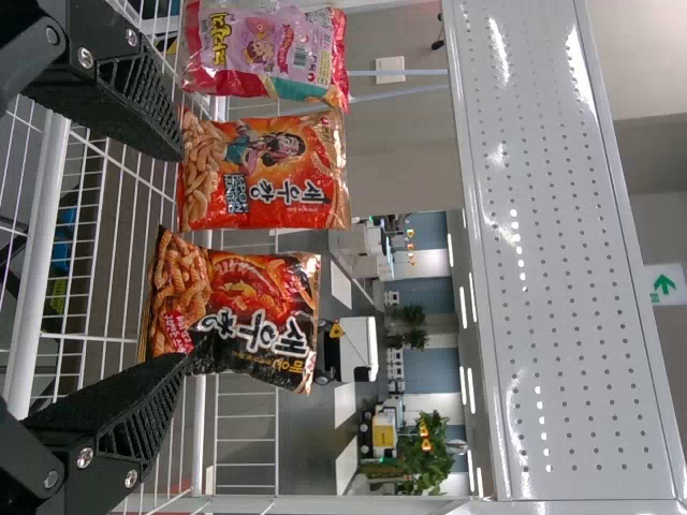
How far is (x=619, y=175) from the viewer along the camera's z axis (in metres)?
0.511

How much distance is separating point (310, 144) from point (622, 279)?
0.402 metres

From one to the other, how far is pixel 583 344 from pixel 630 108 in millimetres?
1438

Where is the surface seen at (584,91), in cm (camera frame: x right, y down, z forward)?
(30.4, -21.1, 54.1)

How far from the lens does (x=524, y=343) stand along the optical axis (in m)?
0.478

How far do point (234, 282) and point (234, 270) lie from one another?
0.015 m

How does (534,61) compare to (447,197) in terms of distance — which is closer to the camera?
(534,61)

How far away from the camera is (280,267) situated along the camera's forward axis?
491 mm

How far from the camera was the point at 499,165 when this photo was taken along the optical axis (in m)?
0.531

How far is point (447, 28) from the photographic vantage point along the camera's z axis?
23.12 inches

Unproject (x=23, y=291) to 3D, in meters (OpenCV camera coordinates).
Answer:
(-0.225, 0.025, 0.290)

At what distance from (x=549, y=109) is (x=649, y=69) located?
140.8 centimetres

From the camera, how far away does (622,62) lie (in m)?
1.570

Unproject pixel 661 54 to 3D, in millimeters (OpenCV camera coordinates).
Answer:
(1157, -745, 1549)

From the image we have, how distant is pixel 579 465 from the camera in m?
0.443

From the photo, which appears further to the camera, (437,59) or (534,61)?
(437,59)

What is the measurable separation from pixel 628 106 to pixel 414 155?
0.784 m

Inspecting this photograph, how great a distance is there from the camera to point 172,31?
0.673 meters

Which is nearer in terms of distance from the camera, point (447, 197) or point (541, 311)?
point (541, 311)

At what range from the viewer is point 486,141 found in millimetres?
540

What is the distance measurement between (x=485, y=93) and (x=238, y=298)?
409 mm
